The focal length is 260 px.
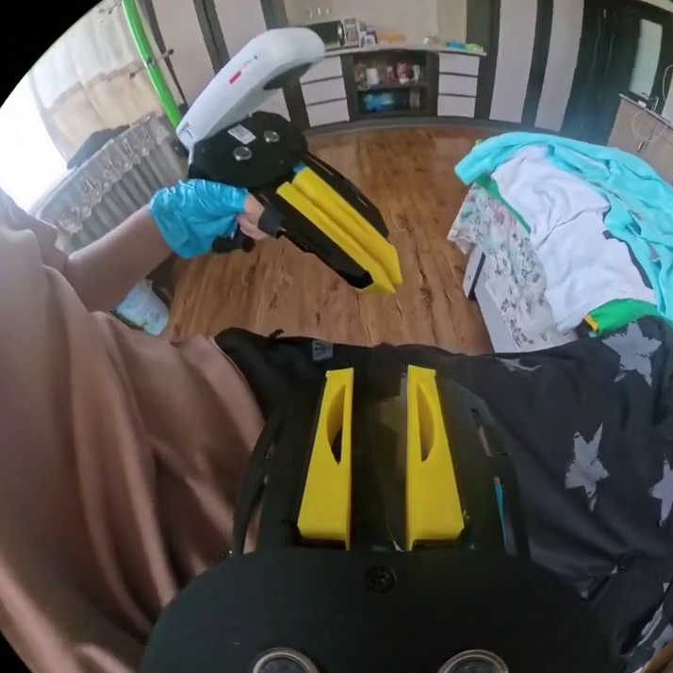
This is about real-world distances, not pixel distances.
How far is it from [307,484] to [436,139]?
8.209 feet

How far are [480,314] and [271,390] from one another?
0.971m

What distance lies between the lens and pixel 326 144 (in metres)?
1.978

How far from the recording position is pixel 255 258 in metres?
1.341

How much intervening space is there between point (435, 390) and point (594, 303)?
377mm

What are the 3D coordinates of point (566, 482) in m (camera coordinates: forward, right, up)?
(0.148, 0.200, -0.124)

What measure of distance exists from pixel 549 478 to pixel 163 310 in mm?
1624

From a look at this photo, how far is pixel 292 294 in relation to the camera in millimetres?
1165

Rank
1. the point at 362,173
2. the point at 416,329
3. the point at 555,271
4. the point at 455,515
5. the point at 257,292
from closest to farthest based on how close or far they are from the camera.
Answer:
the point at 455,515
the point at 555,271
the point at 416,329
the point at 257,292
the point at 362,173

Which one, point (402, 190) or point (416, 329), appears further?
point (402, 190)

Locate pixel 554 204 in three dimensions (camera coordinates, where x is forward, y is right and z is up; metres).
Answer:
(0.347, 0.385, 0.265)

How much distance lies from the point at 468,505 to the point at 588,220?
52.4 cm

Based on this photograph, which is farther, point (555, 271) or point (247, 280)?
point (247, 280)

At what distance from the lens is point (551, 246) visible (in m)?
0.355

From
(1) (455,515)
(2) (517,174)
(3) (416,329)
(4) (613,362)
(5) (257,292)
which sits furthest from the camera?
(5) (257,292)

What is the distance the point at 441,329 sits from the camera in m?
0.949

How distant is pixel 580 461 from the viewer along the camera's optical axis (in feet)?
0.523

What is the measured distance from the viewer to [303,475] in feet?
0.223

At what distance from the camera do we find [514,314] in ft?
1.843

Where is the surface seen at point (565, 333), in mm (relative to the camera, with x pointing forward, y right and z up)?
(322, 366, 18)

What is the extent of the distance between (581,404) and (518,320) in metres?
0.409

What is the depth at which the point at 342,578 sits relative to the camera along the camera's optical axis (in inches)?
1.50

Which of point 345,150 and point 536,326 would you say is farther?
point 345,150
